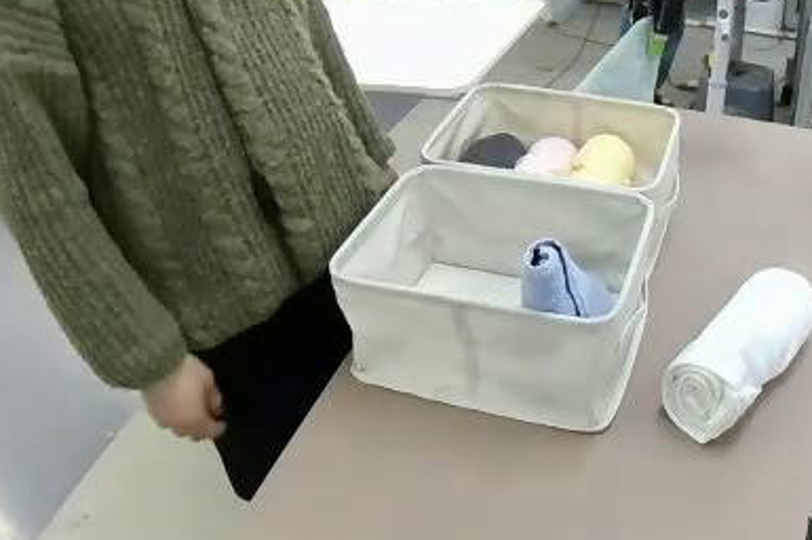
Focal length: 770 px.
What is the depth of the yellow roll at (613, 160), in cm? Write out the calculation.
Real span ≈ 7.4 cm
Endpoints: (579, 155), (636, 164)
Apparent span = √((636 − 579)² + (164 − 155)²) = 58 px
Depth = focal length × real span ÷ apparent span = 770 × 7.4 ÷ 58 = 98.2 cm
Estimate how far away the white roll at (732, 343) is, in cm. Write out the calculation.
Real span ≈ 8.0 cm
Endpoints: (709, 322), (769, 378)
Apparent span = √((769 − 709)² + (378 − 322)²) = 82 px
Depth = focal length × real span ÷ apparent span = 770 × 8.0 ÷ 82 = 75.1 cm
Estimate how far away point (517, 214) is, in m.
0.847
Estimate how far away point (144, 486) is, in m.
1.749
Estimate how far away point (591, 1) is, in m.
4.375
